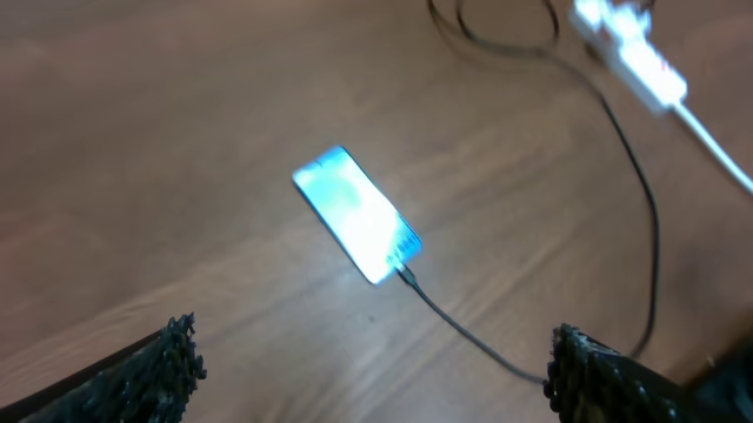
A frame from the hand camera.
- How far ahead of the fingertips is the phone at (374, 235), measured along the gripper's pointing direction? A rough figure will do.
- That'd be 0.31 m.
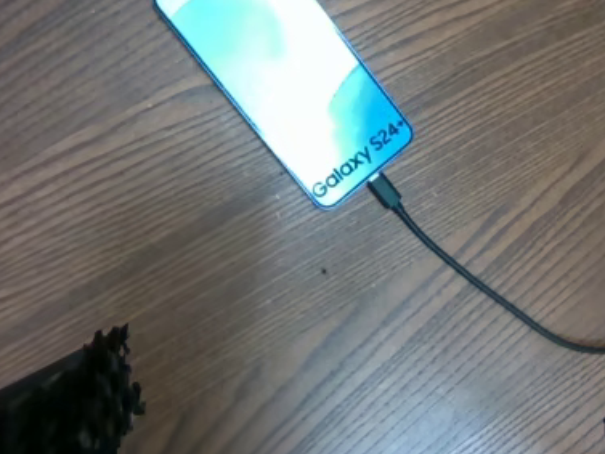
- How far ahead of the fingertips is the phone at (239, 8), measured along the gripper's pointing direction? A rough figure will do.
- That'd be 0.24 m.
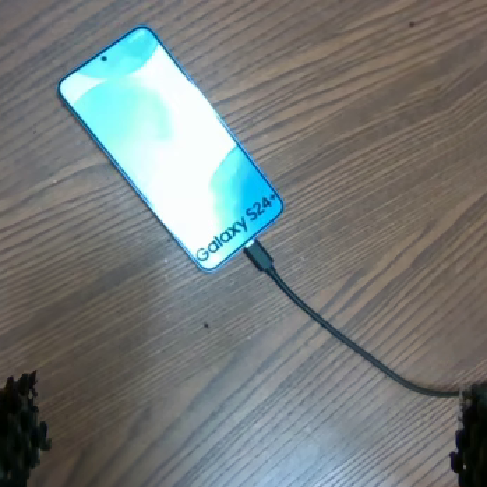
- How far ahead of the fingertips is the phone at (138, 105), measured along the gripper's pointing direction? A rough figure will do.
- That'd be 0.24 m.
